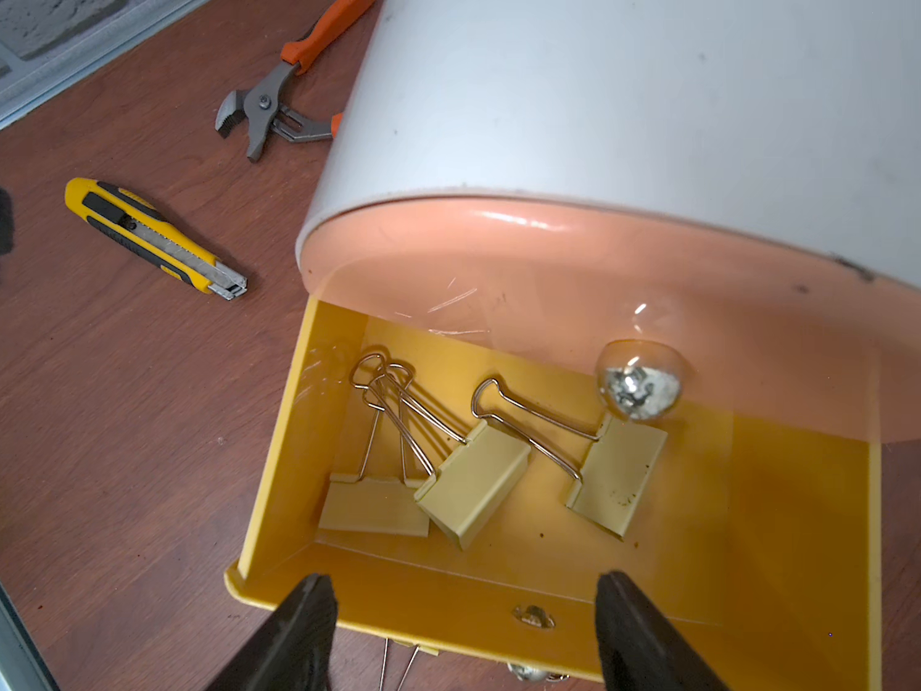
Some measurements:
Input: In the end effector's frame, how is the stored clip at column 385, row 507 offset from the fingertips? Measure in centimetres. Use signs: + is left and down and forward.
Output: [5.5, 10.6, 13.7]
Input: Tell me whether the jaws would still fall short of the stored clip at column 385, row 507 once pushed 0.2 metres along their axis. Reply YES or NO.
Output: NO
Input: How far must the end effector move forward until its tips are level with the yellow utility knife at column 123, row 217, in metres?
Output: 0.254
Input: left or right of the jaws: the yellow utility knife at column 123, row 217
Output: left
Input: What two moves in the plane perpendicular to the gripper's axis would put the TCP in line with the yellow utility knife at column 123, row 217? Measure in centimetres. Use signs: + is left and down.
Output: [25.8, -4.2]
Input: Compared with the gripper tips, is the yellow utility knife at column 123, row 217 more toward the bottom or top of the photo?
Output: top
